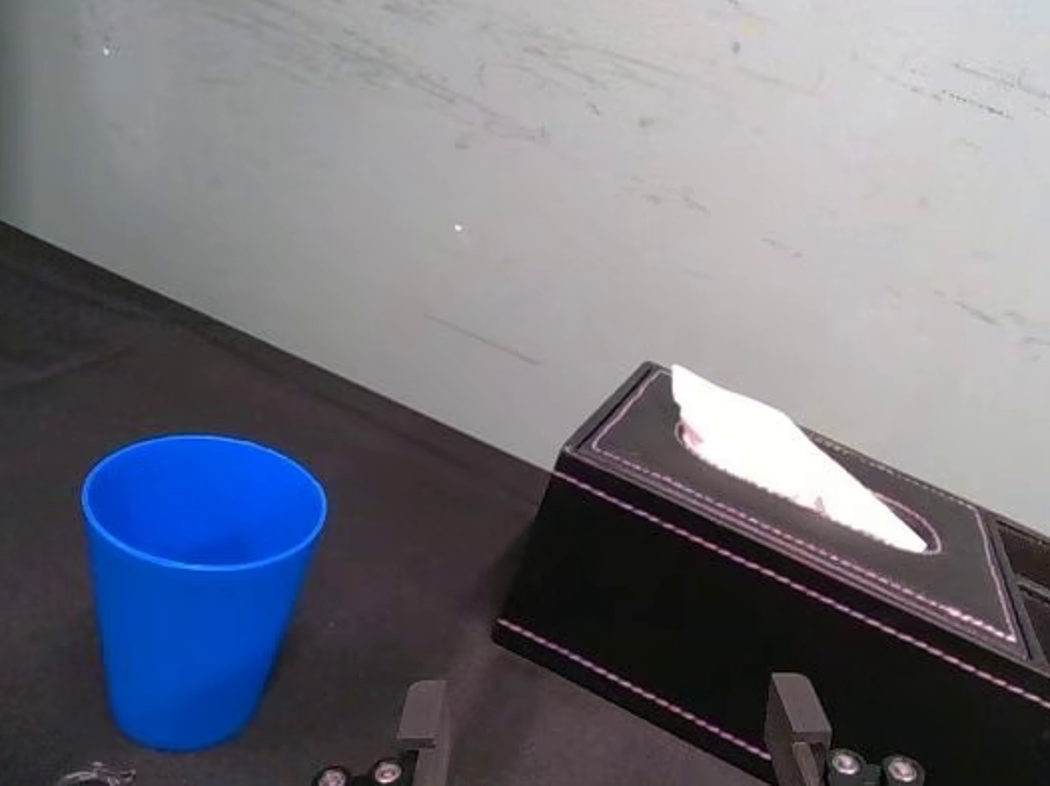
**Can you estimate how wide the blue cup actually is?**
5.5cm

**The length of the blue cup is what?**
9.5cm

**How far back from the lens is the blue cup?**
19.8cm

